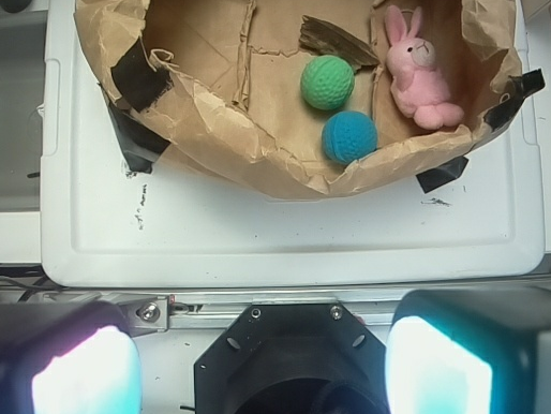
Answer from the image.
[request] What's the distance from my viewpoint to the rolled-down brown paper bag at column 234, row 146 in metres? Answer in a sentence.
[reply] The camera's distance to the rolled-down brown paper bag at column 234, row 146 comes out to 0.166 m.
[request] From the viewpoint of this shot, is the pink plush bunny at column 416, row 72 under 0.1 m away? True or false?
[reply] False
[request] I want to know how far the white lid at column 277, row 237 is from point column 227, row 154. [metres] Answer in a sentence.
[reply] Point column 227, row 154 lies at a distance from the white lid at column 277, row 237 of about 0.125 m.
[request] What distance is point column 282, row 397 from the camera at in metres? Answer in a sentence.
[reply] The camera is separated from point column 282, row 397 by 0.205 m.
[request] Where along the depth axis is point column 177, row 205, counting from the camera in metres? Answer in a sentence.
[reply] Looking through the camera, point column 177, row 205 is about 0.280 m away.
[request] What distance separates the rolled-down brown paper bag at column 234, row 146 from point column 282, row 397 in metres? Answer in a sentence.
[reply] Point column 282, row 397 lies at a distance from the rolled-down brown paper bag at column 234, row 146 of about 0.147 m.
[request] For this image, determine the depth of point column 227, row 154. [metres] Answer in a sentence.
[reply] Point column 227, row 154 lies at roughly 0.173 m from the camera.
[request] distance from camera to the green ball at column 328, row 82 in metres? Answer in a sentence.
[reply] In this image, the depth of the green ball at column 328, row 82 is roughly 0.254 m.
